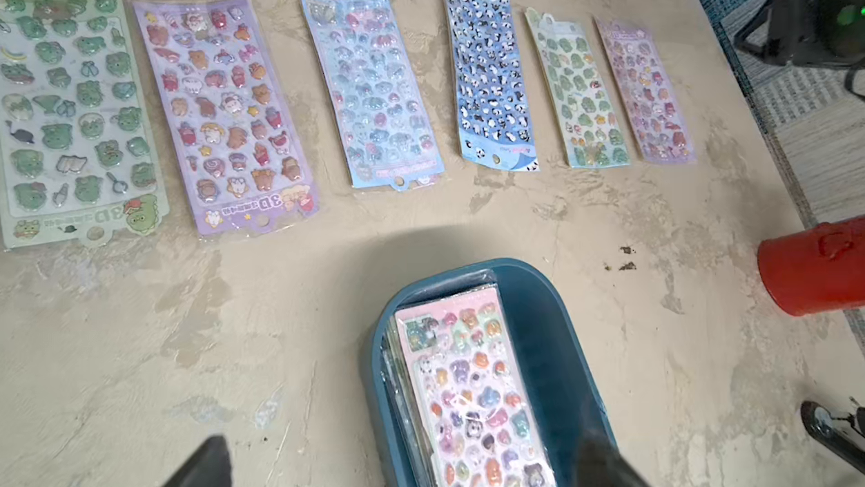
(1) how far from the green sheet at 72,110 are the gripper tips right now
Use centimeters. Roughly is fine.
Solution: Estimated at 35cm.
